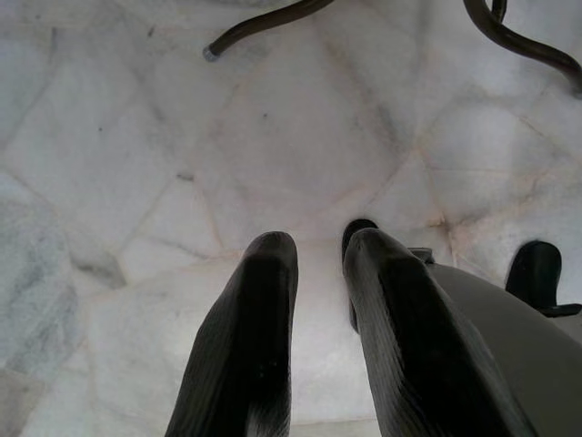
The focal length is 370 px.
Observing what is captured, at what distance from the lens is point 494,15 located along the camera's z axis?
0.490 m

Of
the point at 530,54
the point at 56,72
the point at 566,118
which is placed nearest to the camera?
the point at 530,54

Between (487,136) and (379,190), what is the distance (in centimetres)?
20.8

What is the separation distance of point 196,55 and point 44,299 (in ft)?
1.831

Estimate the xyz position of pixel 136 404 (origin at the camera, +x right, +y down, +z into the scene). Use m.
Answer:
(-0.302, 0.359, 0.705)

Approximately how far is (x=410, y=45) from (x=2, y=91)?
0.797 m

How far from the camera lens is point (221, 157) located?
0.681 m

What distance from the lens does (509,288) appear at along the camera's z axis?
2.072 ft

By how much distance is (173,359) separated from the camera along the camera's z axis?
695mm

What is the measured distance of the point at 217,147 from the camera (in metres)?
0.681

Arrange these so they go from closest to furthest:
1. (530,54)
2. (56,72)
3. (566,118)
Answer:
(530,54) → (566,118) → (56,72)

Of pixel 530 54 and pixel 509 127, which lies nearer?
pixel 530 54

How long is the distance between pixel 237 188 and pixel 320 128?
7.22 inches

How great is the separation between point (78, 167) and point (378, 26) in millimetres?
619

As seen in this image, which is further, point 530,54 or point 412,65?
point 412,65

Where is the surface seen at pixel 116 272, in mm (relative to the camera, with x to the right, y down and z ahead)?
(-340, 106, 706)

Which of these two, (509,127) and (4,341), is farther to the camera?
(4,341)

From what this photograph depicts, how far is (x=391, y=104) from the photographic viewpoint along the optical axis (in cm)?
65.1

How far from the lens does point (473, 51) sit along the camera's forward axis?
639 mm

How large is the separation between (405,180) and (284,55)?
1.026ft

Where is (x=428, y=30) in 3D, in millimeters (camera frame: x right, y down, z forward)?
(235, -327, 645)

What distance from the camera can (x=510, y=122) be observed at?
63.5 cm

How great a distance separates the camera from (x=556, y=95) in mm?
628
